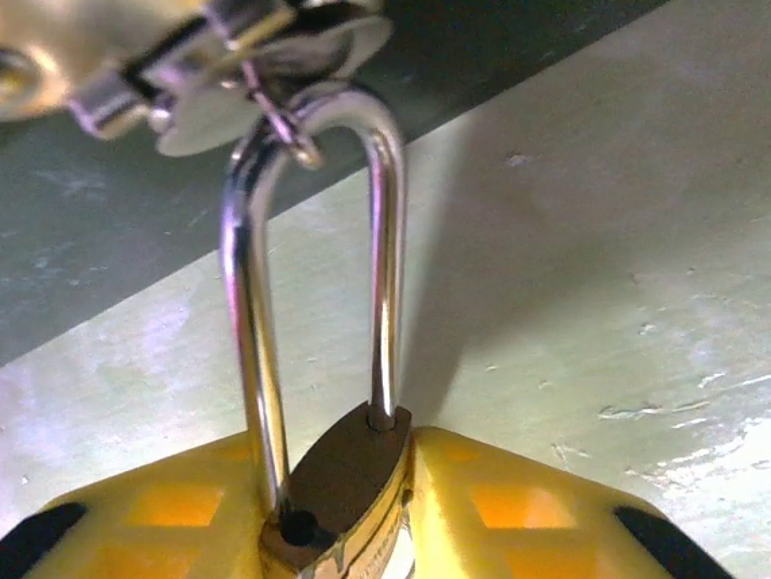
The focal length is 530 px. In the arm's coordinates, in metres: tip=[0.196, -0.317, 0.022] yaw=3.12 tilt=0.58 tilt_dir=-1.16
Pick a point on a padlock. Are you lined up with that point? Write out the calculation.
Padlock: at (332, 510)
Where the gripper would land: (345, 420)
Gap right in the image ≈ 0.004 m
Gap up in the image ≈ -0.006 m
Image right, in the arm's axes = (cos(yaw), sin(yaw)) = (cos(3.12), sin(3.12)) = (-1.000, 0.022)
Image up, in the arm's axes = (-sin(yaw), cos(yaw)) = (-0.022, -1.000)
Move = gap right × image right + gap up × image up = 0.004 × (-1.000, 0.022) + (-0.006) × (-0.022, -1.000) = (-0.004, 0.006) m
New position = tip + move = (0.196, -0.317) + (-0.004, 0.006) = (0.192, -0.311) m
Distance to move = √((-0.004)² + 0.006²) = 0.007 m
Lined up (within 0.02 m)? 0.007 < 0.02, so yes
